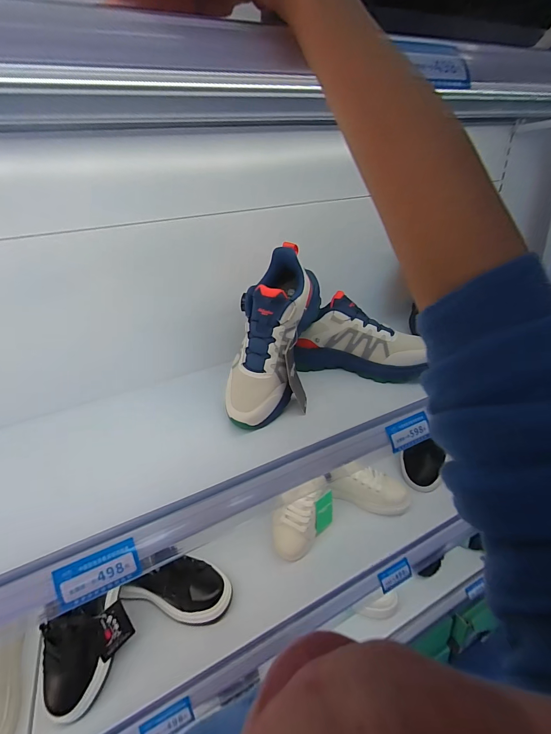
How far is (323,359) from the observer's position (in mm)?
600

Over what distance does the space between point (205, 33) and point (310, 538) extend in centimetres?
74.0

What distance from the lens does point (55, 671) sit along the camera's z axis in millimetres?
494

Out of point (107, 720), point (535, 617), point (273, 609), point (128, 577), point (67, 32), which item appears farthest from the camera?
point (273, 609)

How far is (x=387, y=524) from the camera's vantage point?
726mm

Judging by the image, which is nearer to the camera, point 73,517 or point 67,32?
point 67,32

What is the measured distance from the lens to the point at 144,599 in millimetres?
605

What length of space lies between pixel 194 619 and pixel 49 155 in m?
0.983

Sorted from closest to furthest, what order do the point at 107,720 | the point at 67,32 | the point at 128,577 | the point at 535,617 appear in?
1. the point at 535,617
2. the point at 67,32
3. the point at 128,577
4. the point at 107,720

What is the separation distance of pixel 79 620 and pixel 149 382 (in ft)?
1.339

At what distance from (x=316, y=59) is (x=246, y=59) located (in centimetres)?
4.7

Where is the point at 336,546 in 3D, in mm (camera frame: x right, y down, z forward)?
(135, 396, 729)

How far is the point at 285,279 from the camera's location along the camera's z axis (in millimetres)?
530

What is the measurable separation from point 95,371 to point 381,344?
21.30 inches

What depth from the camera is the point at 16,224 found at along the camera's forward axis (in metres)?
0.752

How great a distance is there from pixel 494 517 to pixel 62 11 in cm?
35.9

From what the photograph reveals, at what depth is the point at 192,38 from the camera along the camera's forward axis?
0.698ft

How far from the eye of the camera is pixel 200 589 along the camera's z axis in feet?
1.943

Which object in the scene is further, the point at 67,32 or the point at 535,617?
the point at 67,32

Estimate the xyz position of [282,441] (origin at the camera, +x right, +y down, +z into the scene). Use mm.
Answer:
(13, 150, 666)

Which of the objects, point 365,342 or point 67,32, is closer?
point 67,32

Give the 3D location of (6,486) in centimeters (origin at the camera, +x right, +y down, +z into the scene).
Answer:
(-46.1, 20.6, 56.5)

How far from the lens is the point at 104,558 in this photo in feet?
1.090
